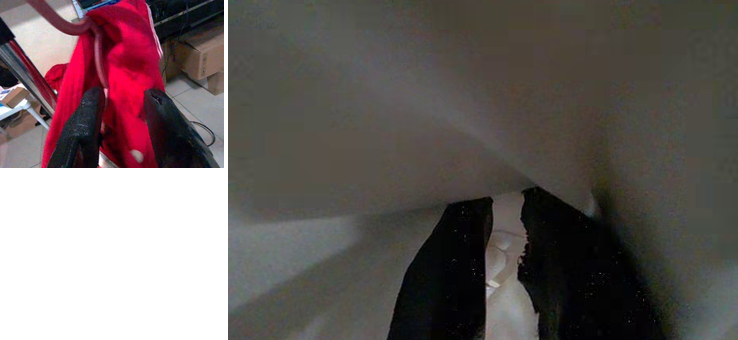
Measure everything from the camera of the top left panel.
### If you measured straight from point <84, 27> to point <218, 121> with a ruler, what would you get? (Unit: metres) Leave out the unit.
1.046

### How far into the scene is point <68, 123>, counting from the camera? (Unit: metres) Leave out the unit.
0.062

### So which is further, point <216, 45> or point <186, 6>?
point <216, 45>

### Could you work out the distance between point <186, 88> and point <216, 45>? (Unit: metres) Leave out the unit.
0.426

